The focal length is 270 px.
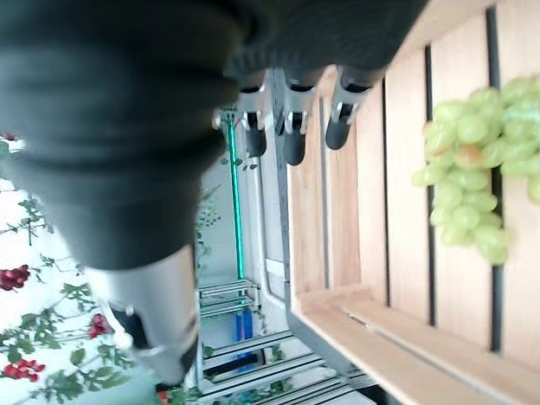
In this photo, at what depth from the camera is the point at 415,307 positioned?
0.903ft

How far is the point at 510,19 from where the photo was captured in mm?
195

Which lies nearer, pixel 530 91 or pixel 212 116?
pixel 212 116

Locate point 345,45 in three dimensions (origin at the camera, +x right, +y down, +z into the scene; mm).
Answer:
(20, -42, 76)

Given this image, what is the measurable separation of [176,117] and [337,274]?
32.1 cm

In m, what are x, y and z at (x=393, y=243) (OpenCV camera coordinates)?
(0.134, 0.045, 0.300)

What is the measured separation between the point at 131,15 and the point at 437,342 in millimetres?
292

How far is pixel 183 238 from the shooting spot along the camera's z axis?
0.06 meters

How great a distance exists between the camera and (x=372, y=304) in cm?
31.4

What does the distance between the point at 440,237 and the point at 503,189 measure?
6.4 cm

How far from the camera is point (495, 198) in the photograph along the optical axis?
0.672 feet

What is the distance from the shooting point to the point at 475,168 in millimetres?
203

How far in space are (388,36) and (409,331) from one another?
261 millimetres

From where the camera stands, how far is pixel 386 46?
3.14 inches

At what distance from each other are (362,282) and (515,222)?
182 mm

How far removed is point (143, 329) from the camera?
64mm

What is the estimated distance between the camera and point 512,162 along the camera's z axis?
18.6cm

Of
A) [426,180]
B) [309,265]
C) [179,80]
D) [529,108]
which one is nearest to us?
[179,80]

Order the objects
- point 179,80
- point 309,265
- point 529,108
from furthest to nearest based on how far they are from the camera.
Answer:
point 309,265, point 529,108, point 179,80

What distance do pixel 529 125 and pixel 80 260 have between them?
0.24 m

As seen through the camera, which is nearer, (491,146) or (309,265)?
(491,146)

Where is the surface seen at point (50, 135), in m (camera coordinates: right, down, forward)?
(-0.035, -0.011, 0.043)
